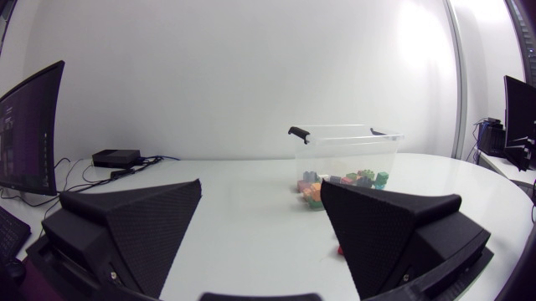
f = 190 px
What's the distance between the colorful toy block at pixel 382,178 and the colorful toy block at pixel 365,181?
about 6.3 cm
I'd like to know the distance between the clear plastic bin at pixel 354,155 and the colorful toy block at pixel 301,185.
about 16.7 cm
